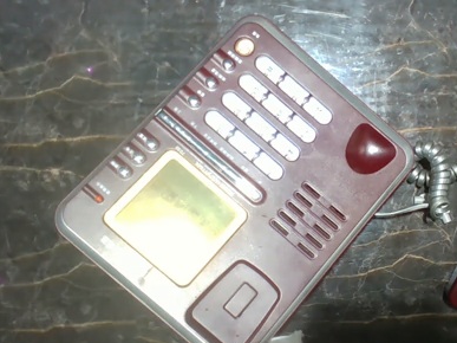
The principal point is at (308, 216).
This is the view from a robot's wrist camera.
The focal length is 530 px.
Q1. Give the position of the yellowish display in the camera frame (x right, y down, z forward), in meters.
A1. [-0.091, 0.000, 0.367]

